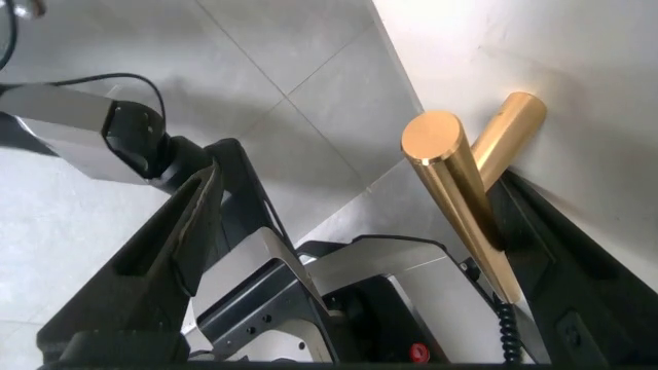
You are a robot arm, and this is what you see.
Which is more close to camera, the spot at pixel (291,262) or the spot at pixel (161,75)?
The spot at pixel (291,262)
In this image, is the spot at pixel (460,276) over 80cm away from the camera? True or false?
False
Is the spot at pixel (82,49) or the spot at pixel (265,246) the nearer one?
The spot at pixel (265,246)
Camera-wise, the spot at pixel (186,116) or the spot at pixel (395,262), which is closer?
The spot at pixel (395,262)
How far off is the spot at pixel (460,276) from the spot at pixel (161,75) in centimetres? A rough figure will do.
Approx. 68cm
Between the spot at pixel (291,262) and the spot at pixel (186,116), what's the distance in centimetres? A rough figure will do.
Approx. 50cm
